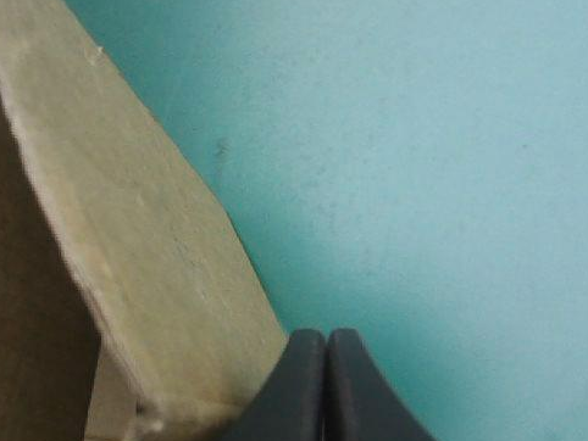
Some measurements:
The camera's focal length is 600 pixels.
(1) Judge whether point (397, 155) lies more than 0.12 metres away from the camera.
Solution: Yes
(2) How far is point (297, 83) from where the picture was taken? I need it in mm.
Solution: 275 millimetres
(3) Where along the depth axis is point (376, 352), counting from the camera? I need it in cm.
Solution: 25.2 centimetres
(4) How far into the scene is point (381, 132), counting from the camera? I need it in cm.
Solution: 26.6 centimetres
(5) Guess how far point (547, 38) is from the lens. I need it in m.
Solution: 0.260 metres
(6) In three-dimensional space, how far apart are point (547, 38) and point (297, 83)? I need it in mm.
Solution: 111 millimetres
